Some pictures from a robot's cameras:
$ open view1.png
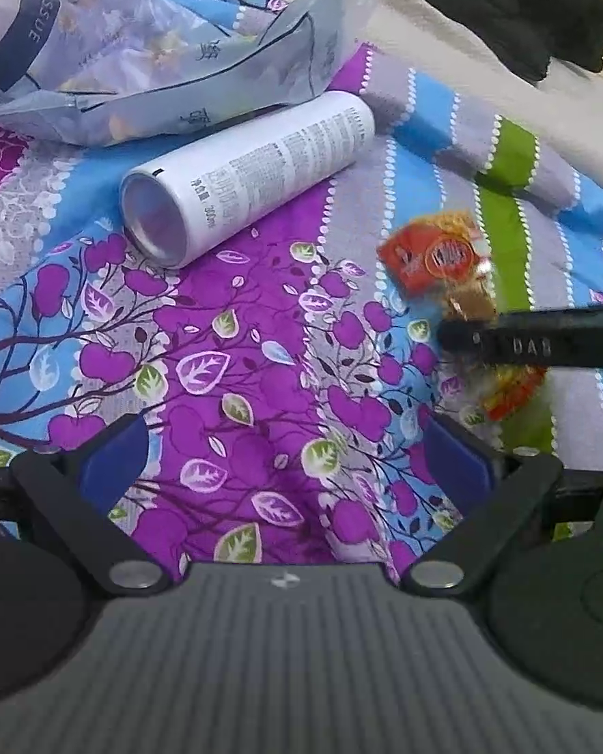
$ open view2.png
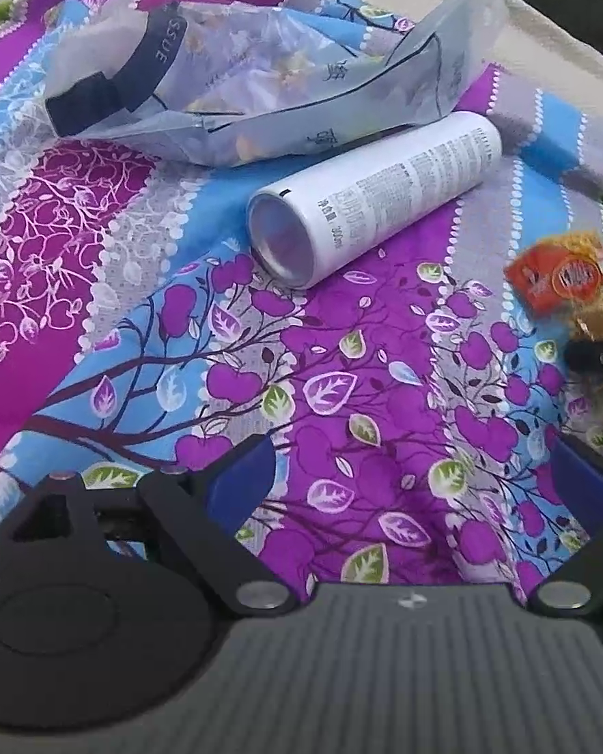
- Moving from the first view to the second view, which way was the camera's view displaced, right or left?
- left
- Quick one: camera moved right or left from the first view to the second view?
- left
